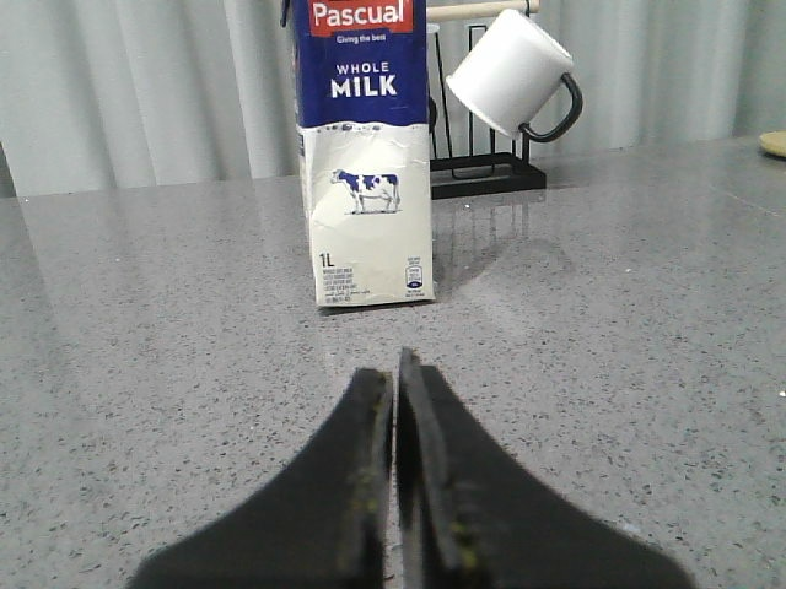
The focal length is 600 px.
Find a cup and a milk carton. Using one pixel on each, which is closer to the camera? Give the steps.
Cup: at (517, 66), depth ≈ 53.6 cm
Milk carton: at (361, 82), depth ≈ 32.5 cm
Depths: 32.5 < 53.6
Closer: milk carton
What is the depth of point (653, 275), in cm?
39.0
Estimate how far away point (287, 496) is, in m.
0.070
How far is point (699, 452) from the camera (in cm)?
23.2
